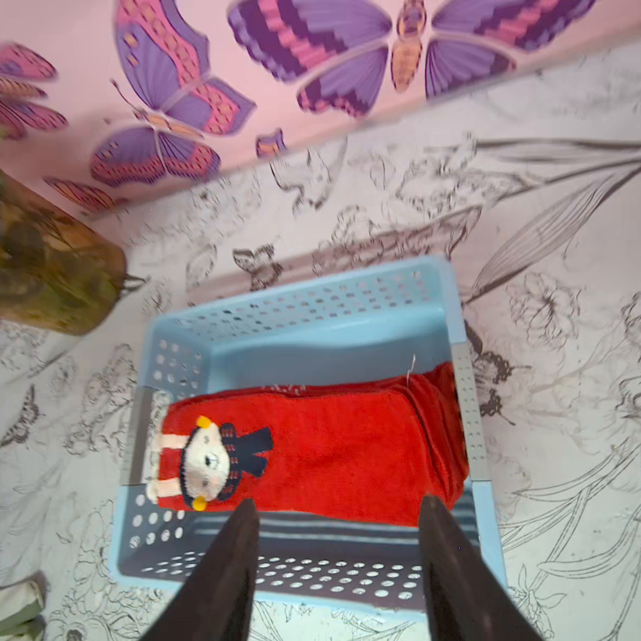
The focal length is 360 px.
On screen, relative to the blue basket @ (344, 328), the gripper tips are lower.
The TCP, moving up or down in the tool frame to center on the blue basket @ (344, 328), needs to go 3 inches down.
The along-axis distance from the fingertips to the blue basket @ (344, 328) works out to 10 inches.
